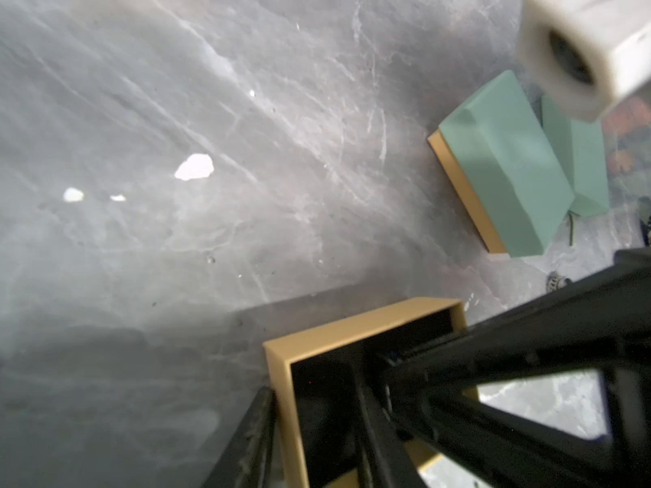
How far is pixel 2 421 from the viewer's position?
0.222 feet

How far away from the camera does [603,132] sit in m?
0.262

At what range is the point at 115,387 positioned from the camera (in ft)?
0.259

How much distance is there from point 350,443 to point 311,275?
0.195 feet

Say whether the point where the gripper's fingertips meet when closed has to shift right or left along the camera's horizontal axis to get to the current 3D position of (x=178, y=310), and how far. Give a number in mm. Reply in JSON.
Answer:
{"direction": "left", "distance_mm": 46}

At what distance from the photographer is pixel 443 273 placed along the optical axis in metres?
0.145

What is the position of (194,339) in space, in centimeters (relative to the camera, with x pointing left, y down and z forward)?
(4.3, 3.0, 9.0)

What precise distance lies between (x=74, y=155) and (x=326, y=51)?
10.9 cm

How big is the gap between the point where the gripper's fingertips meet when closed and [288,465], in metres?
0.020

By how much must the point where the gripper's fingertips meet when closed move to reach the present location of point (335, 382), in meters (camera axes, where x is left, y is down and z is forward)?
(-0.006, -0.003, 0.006)

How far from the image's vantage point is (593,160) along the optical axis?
0.682 ft

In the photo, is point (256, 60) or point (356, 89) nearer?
point (256, 60)

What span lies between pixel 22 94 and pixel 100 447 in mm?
98

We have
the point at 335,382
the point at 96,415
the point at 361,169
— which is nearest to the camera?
the point at 96,415

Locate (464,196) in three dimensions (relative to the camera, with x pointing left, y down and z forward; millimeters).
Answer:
(-77, -25, 155)

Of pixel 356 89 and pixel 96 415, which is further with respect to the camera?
pixel 356 89

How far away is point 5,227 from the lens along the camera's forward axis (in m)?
0.073

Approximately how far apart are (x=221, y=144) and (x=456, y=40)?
168 mm

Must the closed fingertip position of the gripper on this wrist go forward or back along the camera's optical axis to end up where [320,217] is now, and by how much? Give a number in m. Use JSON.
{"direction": "forward", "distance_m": 0.022}

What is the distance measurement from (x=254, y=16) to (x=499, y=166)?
0.128 metres

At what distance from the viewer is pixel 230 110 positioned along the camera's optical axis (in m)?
0.105

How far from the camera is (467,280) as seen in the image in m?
0.153

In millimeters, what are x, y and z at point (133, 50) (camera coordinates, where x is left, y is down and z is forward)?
(66, -62, 93)

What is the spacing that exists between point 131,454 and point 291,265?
0.072 metres

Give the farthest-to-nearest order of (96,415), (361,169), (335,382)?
(361,169)
(335,382)
(96,415)

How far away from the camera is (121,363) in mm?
80

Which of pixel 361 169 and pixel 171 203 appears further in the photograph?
pixel 361 169
